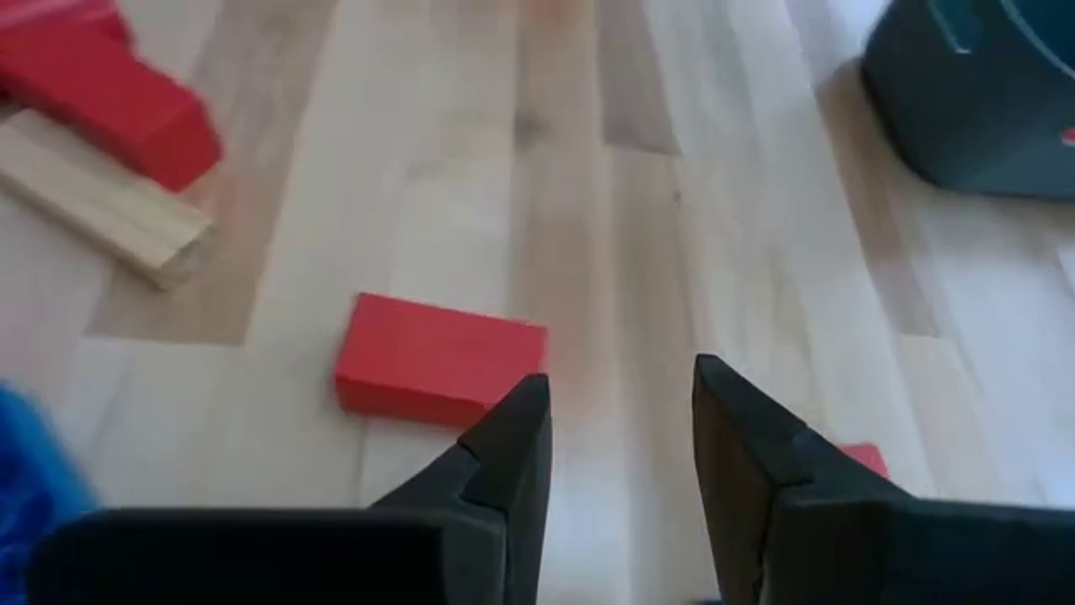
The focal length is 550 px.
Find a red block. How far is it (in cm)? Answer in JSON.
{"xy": [430, 363], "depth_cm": 16.0}
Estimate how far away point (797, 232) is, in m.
0.261
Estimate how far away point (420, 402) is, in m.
0.163
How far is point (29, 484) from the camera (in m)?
0.131
